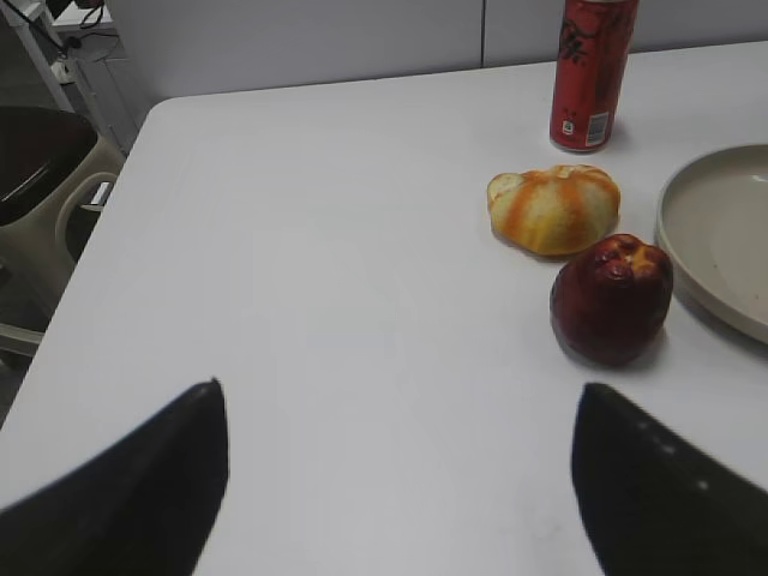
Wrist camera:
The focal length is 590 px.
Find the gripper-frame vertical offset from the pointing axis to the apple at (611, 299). Down by 2.7 inches.
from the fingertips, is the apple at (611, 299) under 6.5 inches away No.
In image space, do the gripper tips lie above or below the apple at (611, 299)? Below.
